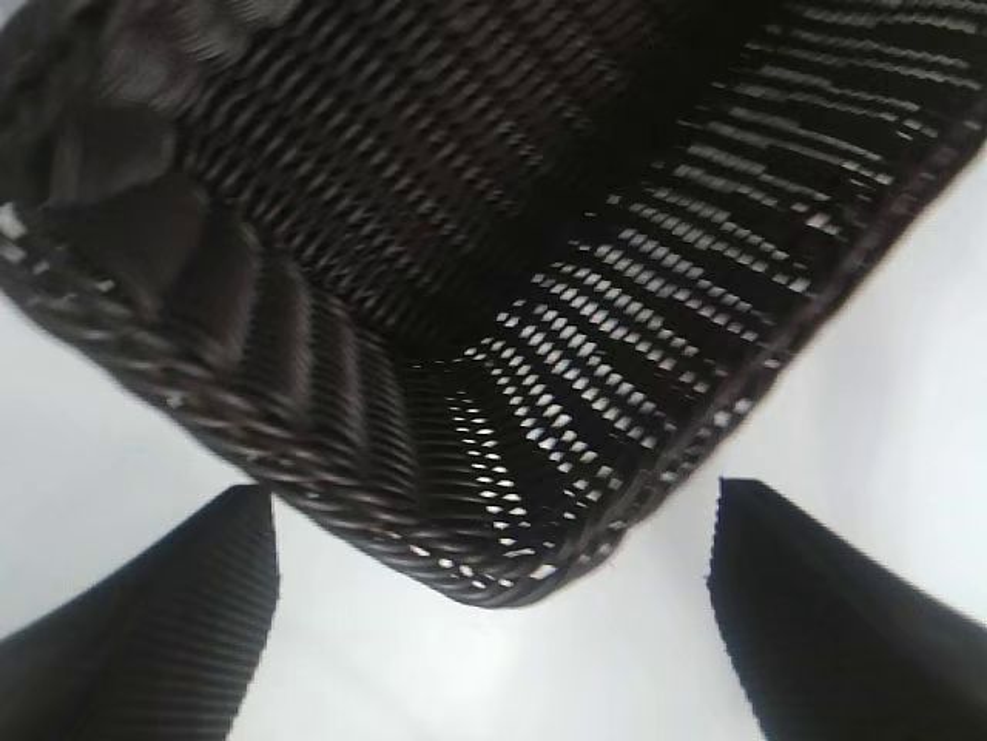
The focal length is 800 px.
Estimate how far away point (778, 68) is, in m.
0.293
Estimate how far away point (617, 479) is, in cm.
23.2
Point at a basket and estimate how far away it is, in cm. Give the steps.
Pixel: (387, 527)
Edges: (14, 304), (842, 304)
Span in pixels = 842 - 14 = 828 px
Physical span ≈ 21.1 cm
Depth = focal length × physical span / span in pixels = 800 × 21.1 / 828 = 20.4 cm
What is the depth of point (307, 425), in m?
0.191
